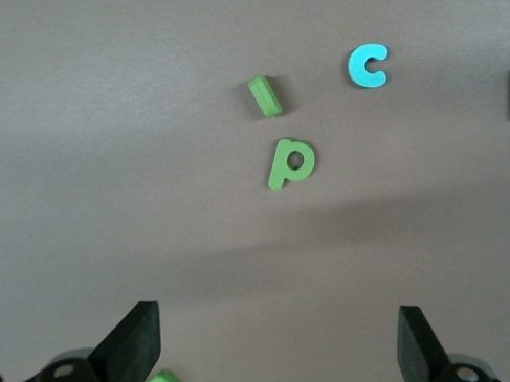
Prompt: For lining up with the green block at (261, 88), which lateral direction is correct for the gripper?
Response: Left.

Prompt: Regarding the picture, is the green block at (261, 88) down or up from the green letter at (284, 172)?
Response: Up.

